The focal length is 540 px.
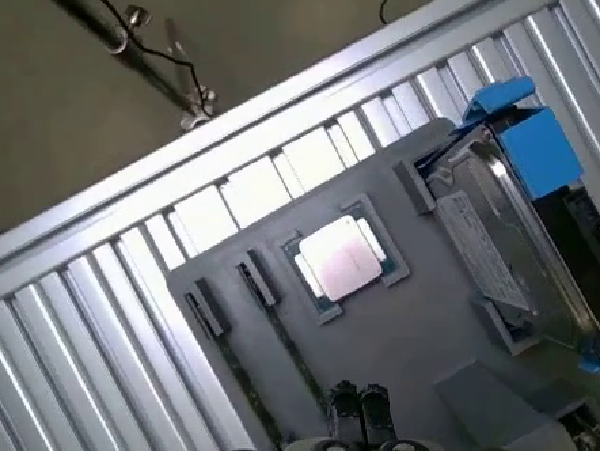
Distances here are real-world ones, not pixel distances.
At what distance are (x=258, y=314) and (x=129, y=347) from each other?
90 millimetres

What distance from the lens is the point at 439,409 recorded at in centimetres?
32.2

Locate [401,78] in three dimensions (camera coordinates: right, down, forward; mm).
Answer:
(64, -93, 342)

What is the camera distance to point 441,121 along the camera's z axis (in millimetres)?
334

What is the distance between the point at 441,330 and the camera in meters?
0.324

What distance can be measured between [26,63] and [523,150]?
1292mm

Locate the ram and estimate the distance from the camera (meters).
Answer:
(284, 348), 0.328 meters

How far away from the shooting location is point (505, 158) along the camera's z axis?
18.2 cm

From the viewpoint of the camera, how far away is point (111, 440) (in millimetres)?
343

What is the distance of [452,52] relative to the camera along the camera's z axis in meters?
0.342

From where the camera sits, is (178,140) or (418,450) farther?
(178,140)

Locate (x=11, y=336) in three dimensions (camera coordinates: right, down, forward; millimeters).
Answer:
(-190, 73, 352)

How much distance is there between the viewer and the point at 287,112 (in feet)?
1.142

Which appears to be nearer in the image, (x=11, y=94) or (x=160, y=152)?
(x=160, y=152)

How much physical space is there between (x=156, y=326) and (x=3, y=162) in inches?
41.41

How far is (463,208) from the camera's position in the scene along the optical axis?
24.8 centimetres

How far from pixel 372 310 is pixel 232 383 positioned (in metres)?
0.100

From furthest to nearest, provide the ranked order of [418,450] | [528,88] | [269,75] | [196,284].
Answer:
[269,75] → [196,284] → [528,88] → [418,450]
